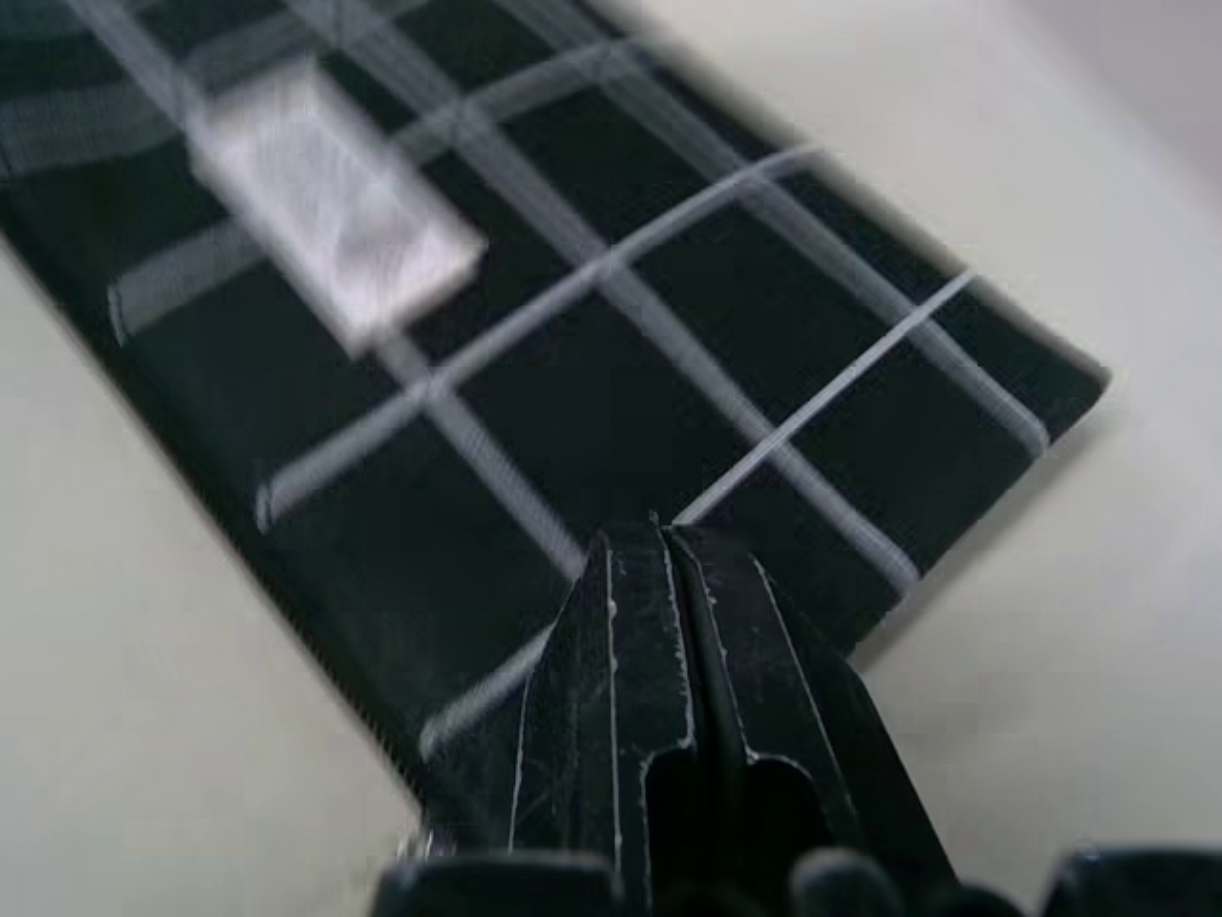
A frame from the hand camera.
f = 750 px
Q1. Would a ruler show the white label as wider than 6 centimeters?
(1) No
(2) Yes
A1. (1)

